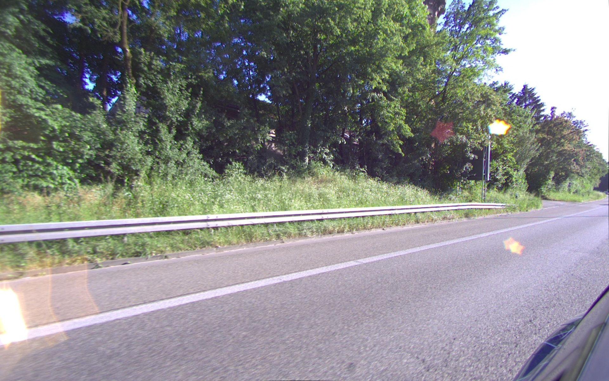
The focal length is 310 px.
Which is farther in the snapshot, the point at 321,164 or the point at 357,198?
the point at 321,164

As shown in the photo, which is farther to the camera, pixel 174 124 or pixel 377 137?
pixel 377 137

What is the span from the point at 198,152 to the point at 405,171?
1411 centimetres

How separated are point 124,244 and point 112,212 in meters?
2.15

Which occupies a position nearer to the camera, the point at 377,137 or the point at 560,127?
the point at 377,137

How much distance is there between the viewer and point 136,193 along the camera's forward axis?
1016cm

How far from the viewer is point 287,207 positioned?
11664 millimetres

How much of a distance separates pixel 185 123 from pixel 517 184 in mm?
33564

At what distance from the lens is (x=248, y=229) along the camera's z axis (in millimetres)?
8735

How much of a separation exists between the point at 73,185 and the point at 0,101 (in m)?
2.96

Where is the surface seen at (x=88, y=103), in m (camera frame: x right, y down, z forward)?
(-11.41, -4.33, 16.98)

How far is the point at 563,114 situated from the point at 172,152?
179 ft

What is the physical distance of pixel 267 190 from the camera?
13369 millimetres

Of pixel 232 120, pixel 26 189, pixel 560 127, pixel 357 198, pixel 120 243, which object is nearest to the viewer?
pixel 120 243

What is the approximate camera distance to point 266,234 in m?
8.87

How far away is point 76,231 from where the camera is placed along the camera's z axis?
244 inches

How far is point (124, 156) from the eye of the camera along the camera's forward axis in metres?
10.1

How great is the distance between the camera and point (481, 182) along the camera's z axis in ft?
87.7

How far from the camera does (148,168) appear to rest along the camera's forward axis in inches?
446

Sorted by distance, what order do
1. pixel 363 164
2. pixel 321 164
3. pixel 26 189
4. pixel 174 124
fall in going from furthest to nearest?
pixel 363 164, pixel 321 164, pixel 174 124, pixel 26 189

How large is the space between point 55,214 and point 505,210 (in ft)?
78.1

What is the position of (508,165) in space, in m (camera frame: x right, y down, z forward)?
(21.56, -2.10, 32.60)

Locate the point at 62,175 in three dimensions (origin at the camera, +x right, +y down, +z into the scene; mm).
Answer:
(-6858, -310, 9055)
